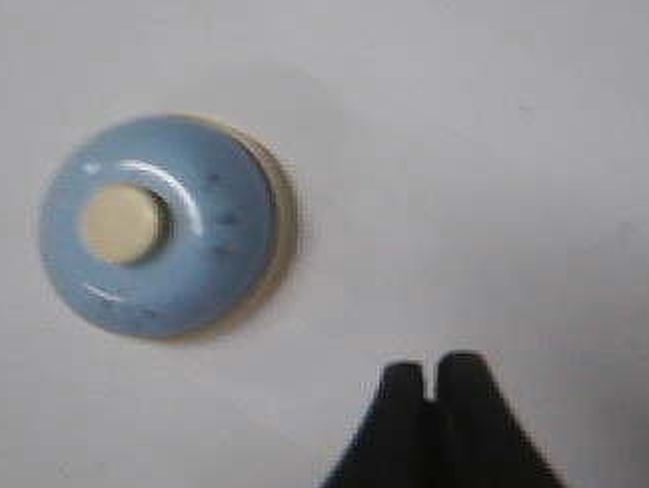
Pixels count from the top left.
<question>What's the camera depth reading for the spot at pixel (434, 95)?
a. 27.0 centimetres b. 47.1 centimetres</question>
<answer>a</answer>
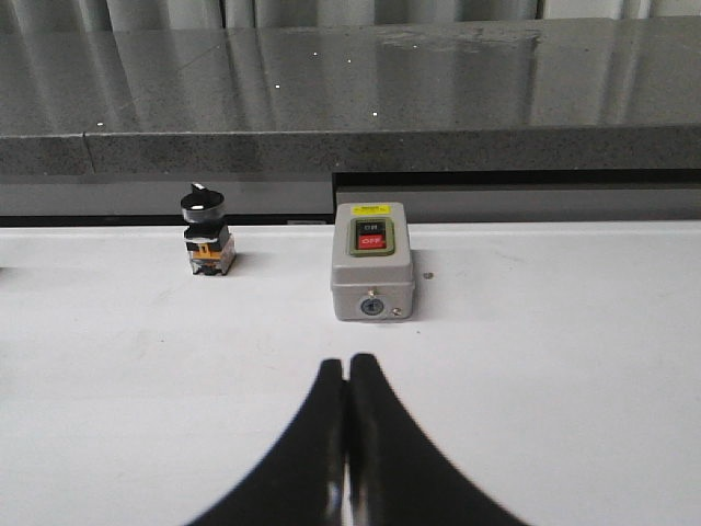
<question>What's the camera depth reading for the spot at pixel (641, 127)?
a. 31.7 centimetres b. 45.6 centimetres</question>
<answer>b</answer>
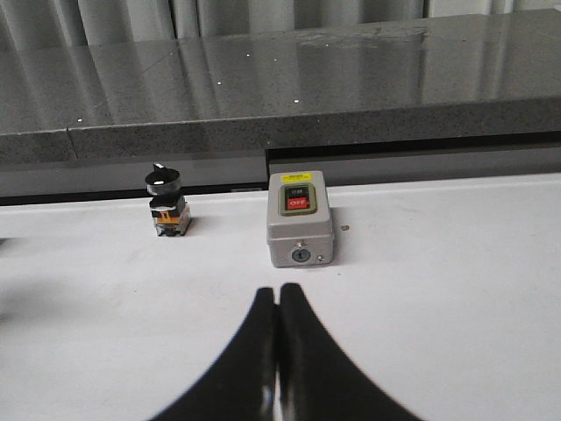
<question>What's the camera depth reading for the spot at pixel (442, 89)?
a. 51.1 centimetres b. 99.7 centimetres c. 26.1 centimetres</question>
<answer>a</answer>
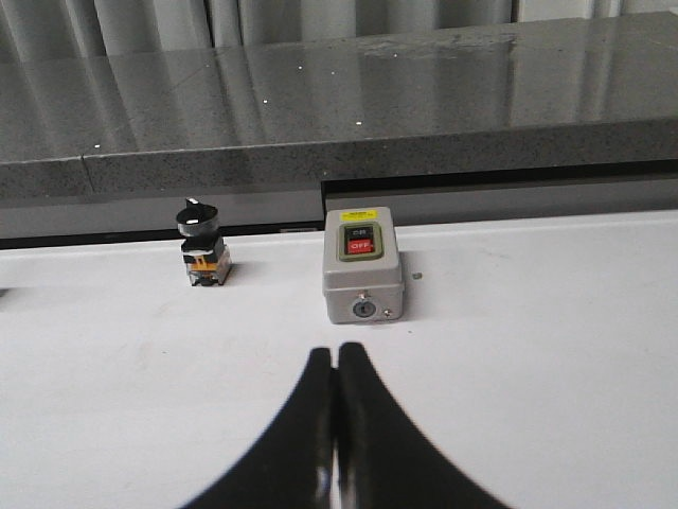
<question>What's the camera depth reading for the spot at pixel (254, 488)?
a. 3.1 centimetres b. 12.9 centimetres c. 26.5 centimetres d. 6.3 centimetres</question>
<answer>d</answer>
